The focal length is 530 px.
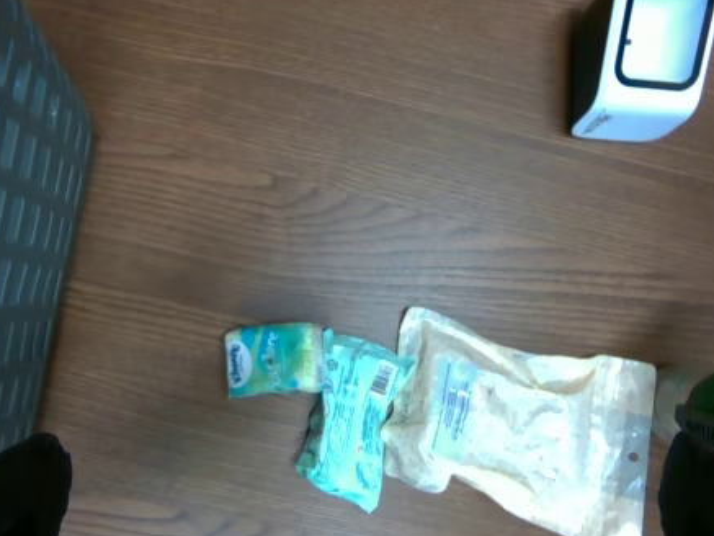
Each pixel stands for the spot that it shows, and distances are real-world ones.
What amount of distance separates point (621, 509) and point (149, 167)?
0.48 m

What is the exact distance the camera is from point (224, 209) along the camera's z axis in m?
0.45

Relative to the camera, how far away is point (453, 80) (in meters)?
0.48

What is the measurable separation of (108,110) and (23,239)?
15.9cm

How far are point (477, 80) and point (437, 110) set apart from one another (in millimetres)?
48

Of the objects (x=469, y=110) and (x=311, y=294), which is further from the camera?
(x=469, y=110)

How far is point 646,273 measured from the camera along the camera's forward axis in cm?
48.5

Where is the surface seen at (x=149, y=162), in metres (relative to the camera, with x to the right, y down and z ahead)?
(-0.174, -0.088, 0.442)

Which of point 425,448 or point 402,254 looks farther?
point 402,254

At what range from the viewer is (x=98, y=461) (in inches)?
16.53

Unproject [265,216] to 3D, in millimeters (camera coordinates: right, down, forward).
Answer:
(-78, -44, 449)

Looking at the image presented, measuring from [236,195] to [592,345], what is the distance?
0.34 metres

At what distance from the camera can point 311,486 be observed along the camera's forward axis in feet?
1.44

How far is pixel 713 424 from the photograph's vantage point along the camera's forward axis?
35.8 cm

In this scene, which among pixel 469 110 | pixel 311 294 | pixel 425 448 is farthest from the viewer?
pixel 469 110

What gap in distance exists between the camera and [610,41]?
42.3 cm

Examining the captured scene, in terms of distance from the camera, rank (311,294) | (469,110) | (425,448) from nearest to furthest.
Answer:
(425,448) → (311,294) → (469,110)

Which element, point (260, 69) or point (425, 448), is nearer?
point (425, 448)

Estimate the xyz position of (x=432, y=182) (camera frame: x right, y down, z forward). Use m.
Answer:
(0.066, -0.075, 0.468)

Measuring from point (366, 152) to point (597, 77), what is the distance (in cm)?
19.8

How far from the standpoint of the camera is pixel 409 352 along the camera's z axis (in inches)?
17.61

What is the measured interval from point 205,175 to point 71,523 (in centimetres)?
30.2

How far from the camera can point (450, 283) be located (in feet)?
1.52
